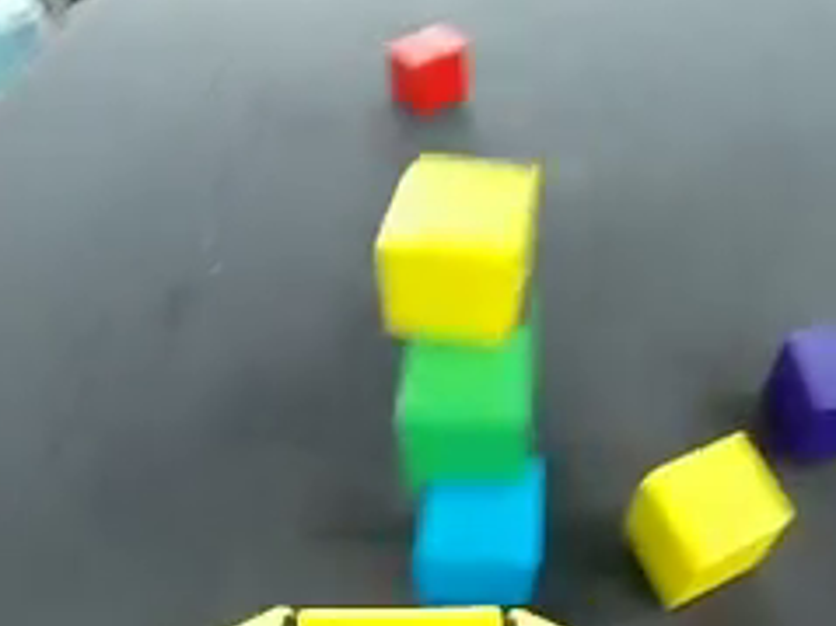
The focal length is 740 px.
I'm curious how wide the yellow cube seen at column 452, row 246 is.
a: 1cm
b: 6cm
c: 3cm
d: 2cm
c: 3cm
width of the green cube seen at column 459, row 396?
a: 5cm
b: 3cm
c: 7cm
b: 3cm
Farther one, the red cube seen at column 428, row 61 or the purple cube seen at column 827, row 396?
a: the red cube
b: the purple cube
a: the red cube
